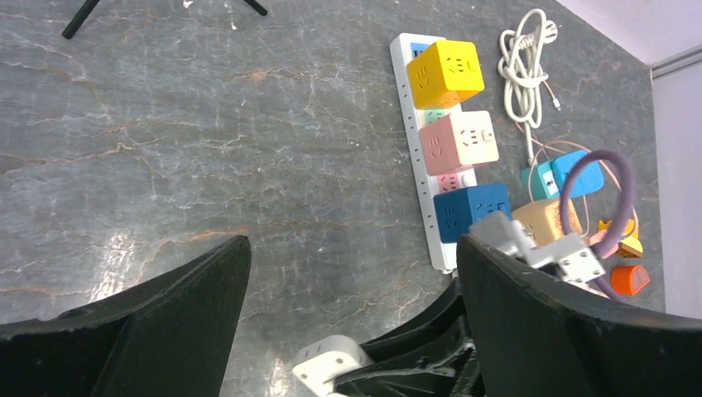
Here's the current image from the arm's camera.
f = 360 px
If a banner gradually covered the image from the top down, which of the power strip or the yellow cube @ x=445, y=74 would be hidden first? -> the yellow cube
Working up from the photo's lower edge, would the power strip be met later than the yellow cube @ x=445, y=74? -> no
